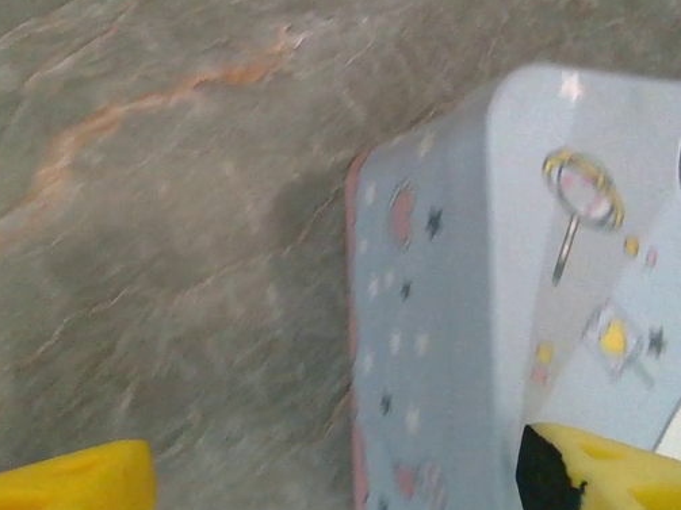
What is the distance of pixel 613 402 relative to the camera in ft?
0.355

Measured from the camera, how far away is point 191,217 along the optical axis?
5.91 inches

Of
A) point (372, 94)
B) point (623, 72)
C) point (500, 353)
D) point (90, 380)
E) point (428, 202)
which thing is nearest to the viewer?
point (500, 353)

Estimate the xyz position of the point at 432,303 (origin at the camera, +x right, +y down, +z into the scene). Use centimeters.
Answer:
(2.0, 1.1, 11.8)

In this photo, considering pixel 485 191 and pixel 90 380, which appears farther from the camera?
pixel 90 380

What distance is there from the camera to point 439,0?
0.182m

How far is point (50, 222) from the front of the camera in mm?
136

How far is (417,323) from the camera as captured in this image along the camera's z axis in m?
0.125

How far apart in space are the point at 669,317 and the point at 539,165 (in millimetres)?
46

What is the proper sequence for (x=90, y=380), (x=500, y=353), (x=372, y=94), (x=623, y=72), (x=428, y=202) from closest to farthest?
(x=500, y=353) < (x=428, y=202) < (x=90, y=380) < (x=372, y=94) < (x=623, y=72)

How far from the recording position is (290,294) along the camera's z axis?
161 millimetres

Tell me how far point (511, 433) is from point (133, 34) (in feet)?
0.449

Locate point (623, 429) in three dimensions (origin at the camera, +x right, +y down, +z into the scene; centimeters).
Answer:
(5.8, 3.6, 10.9)

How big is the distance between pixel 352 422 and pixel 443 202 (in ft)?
0.282

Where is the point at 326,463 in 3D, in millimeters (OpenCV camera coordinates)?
(-4, 65, 164)

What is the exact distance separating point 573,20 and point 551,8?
1.1 cm

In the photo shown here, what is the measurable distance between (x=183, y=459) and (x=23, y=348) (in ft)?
0.171

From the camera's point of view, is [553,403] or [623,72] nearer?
[553,403]

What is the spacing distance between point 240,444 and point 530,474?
0.091 metres

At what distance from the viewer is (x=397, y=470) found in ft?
0.447

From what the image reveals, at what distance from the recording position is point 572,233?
104 millimetres

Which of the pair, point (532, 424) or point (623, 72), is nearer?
point (532, 424)

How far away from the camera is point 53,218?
5.38 inches
